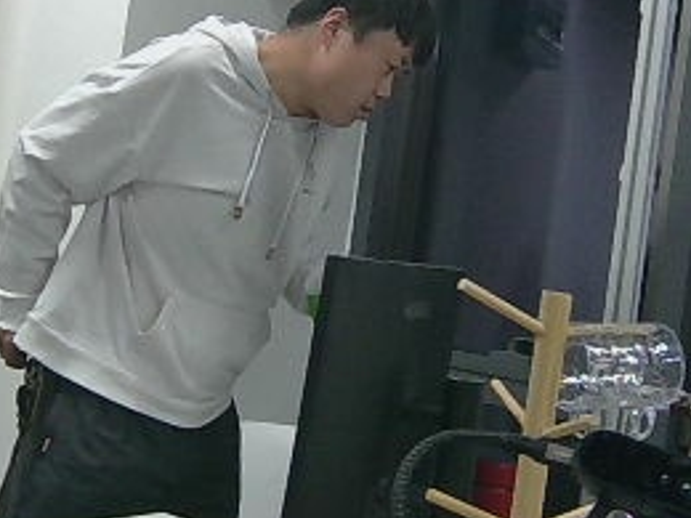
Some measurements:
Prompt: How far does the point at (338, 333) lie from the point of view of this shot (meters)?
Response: 1.10 m

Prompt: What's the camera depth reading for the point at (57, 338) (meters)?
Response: 1.97 m

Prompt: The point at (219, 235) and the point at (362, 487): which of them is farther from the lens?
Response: the point at (219, 235)

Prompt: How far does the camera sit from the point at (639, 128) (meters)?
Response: 1.52 m

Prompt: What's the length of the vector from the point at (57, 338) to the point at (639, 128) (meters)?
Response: 0.98 m

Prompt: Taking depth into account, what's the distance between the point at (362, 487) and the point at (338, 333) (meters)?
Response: 0.21 m

